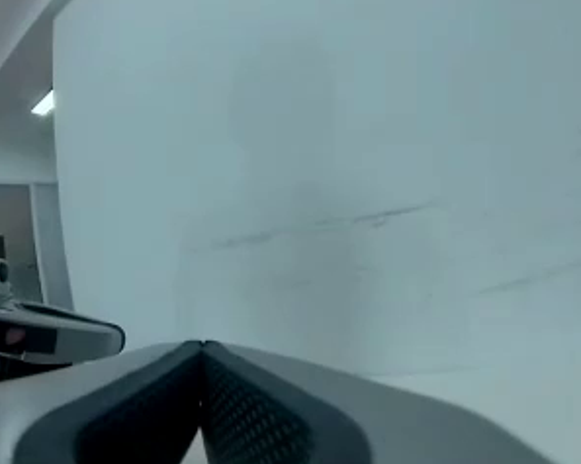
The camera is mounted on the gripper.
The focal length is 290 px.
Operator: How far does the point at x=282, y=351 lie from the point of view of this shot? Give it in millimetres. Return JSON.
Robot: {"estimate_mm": 600}
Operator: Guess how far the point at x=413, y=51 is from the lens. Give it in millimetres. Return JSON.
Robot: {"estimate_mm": 474}
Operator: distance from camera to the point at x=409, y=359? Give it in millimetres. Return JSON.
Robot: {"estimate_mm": 521}
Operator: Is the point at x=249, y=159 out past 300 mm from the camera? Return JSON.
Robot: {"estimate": true}
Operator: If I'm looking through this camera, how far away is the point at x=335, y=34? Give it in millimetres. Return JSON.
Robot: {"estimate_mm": 507}
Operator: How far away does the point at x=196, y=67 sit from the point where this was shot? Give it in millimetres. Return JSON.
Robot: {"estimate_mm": 603}
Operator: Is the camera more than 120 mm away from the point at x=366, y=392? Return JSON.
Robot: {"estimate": false}
